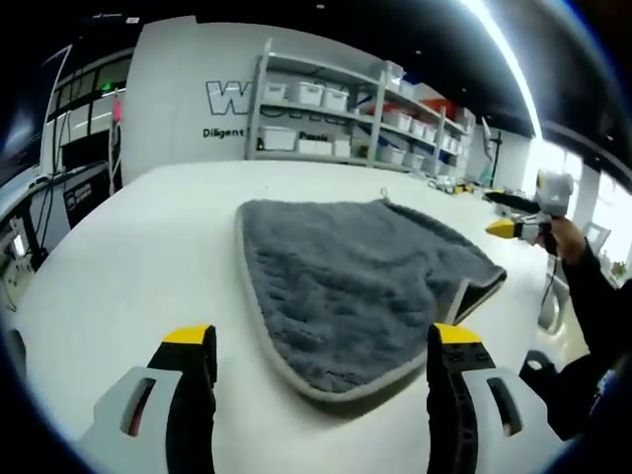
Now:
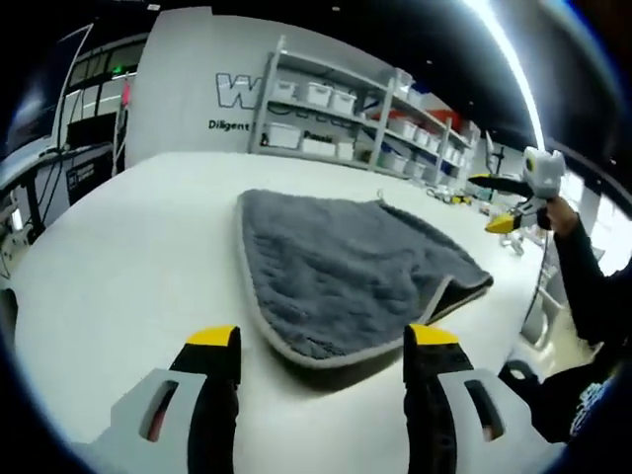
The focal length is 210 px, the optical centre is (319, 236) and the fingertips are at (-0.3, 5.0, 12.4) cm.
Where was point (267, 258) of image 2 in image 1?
[271, 277]
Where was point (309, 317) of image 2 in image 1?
[325, 343]
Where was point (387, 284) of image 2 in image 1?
[403, 295]
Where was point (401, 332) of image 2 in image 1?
[423, 340]
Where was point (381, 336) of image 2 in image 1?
[403, 354]
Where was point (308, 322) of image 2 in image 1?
[324, 348]
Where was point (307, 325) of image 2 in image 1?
[323, 352]
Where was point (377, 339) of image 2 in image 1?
[399, 358]
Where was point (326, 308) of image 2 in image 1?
[341, 330]
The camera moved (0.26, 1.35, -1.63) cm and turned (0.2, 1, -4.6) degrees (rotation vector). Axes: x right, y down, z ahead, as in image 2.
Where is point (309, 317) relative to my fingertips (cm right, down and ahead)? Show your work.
Match in image 1: (325, 343)
Lens distortion: too large to triangulate
Depth ≈ 14.5 cm
Right of the camera ≈ -0.7 cm
Down from the camera ≈ 5.9 cm
Offset = (right, down, depth) − fingertips = (-0.7, 5.9, 14.5) − (-0.3, 5.0, 12.4) = (-0.4, 0.9, 2.1) cm
Between the fingers? no
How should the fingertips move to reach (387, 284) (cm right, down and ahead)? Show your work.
Match in image 1: (403, 295)
Lens distortion: too large to triangulate
Depth ≈ 19.4 cm
Right of the camera ≈ 6.7 cm
Down from the camera ≈ 4.7 cm
Offset = (right, down, depth) − fingertips = (6.7, 4.7, 19.4) − (-0.3, 5.0, 12.4) = (7.0, -0.3, 7.0) cm
Between the fingers? no
